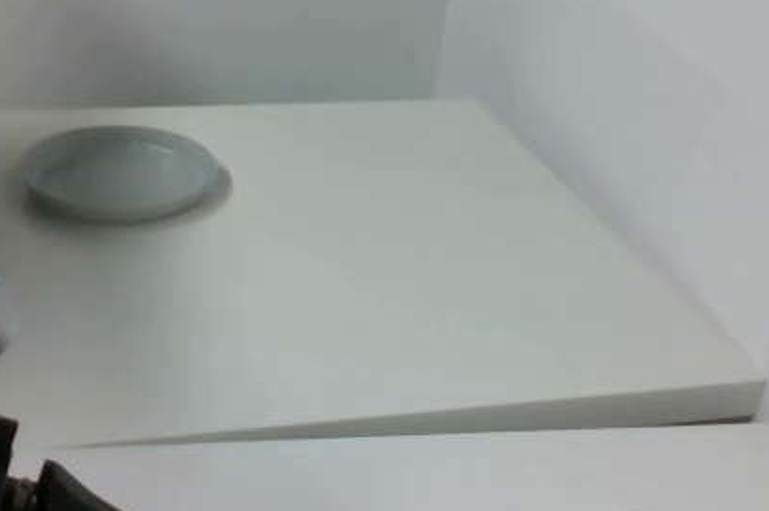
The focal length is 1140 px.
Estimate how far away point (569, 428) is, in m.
0.907
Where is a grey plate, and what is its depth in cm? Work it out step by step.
Pixel: (116, 173)
Edge pixels: (21, 175), (218, 175)
Apparent size = 218 - 21 = 197 px
Real size ≈ 20.9 cm
Distance = focal length * real size / apparent size = 1140 * 20.9 / 197 = 120.9 cm
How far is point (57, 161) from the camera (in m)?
1.271
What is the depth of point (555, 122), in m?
1.306
